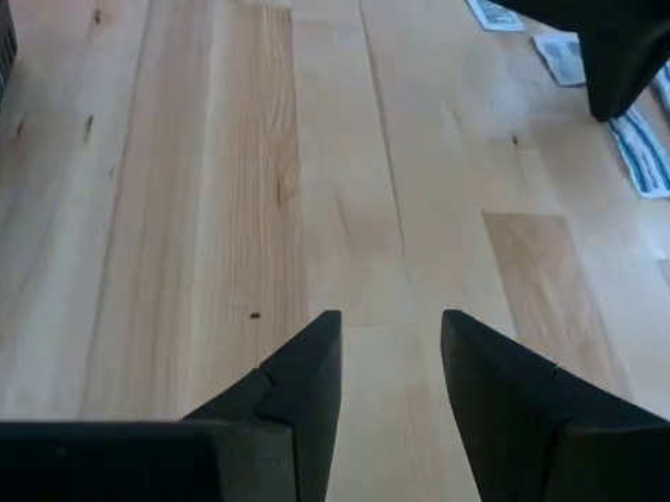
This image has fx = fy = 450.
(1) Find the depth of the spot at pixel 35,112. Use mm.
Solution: I'd estimate 208 mm.
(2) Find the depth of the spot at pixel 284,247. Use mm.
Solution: I'd estimate 194 mm.
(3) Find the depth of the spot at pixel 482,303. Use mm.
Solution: I'd estimate 196 mm.
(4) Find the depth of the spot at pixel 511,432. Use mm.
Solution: I'd estimate 69 mm.
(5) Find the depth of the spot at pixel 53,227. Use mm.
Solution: I'd estimate 181 mm.
